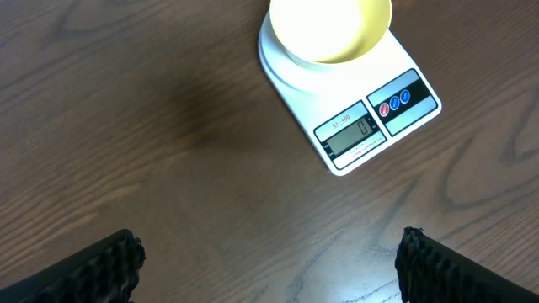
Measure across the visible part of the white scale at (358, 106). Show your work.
Physical span ≈ 15.2 cm
Opposite edges: (288, 107), (394, 37)
Apparent span = √((394 − 288)² + (107 − 37)²) = 127 px
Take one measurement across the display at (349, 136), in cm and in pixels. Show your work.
Physical span ≈ 5.0 cm
Opposite edges: (331, 148), (368, 124)
Apparent span = √((368 − 331)² + (148 − 124)²) = 44 px
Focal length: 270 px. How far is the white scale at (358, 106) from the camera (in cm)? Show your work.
Depth = focal length × physical span / apparent span = 270 × 15.2 / 127 = 32.3 cm
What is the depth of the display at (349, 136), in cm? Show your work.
Depth = focal length × physical span / apparent span = 270 × 5.0 / 44 = 30.7 cm
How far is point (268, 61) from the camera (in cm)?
31.5
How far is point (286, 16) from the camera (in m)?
0.30
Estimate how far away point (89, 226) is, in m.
0.32
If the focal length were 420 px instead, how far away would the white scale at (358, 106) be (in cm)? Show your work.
Depth = focal length × physical span / apparent span = 420 × 15.2 / 127 = 50.3 cm
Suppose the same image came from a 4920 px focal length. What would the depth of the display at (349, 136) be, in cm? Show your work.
Depth = focal length × physical span / apparent span = 4920 × 5.0 / 44 = 559.1 cm
